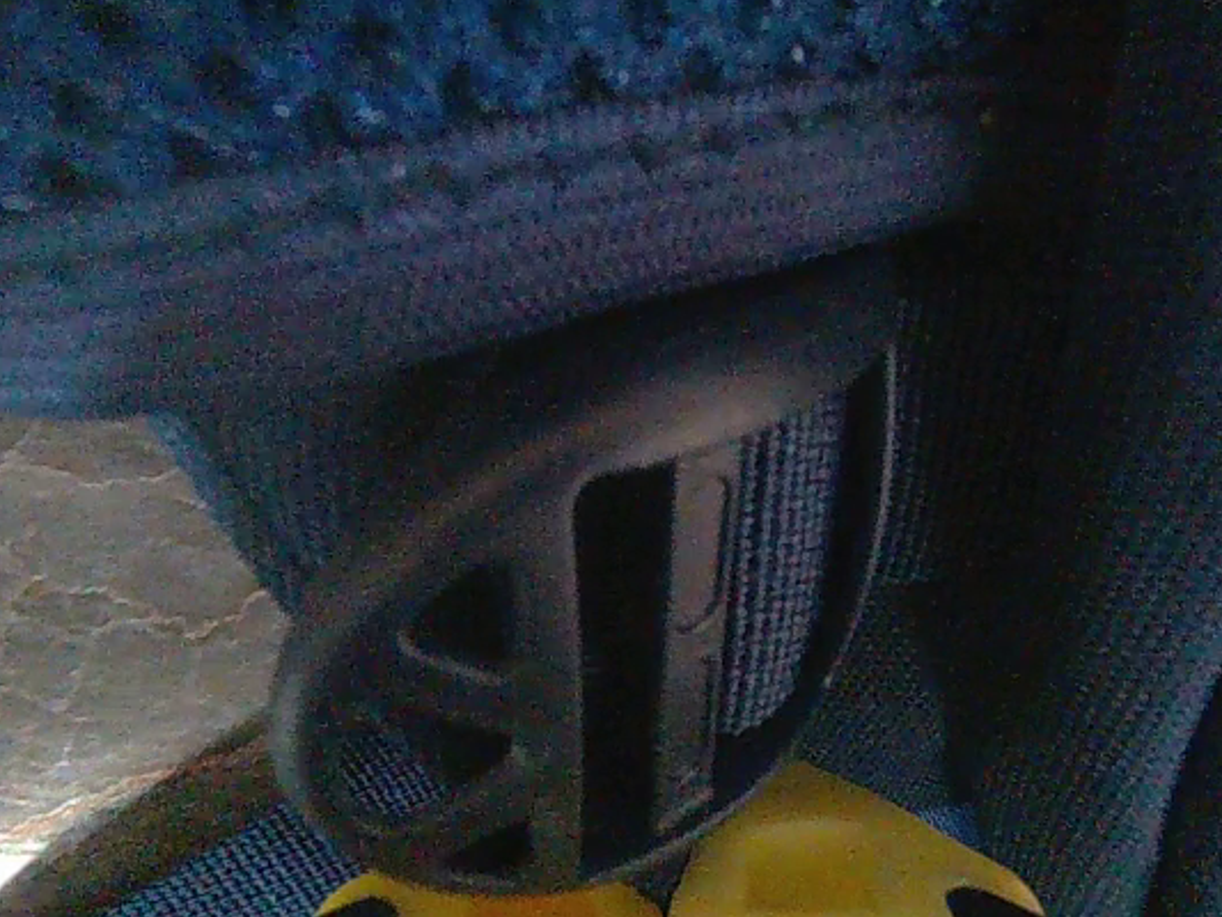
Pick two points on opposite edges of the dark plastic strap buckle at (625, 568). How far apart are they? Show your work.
Real size ≈ 5.2 cm
Edge pixels: (390, 874), (866, 257)
Size in the image = √((866 - 390)² + (874 - 257)²) = 779 px
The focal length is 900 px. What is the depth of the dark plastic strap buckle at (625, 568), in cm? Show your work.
Depth = focal length · real size / size in the image = 900 · 5.2 / 779 = 6.0 cm
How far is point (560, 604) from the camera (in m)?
0.05
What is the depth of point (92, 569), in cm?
9.4
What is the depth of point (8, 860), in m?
0.10
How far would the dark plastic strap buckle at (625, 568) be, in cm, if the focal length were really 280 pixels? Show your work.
Depth = focal length · real size / size in the image = 280 · 5.2 / 779 = 1.9 cm
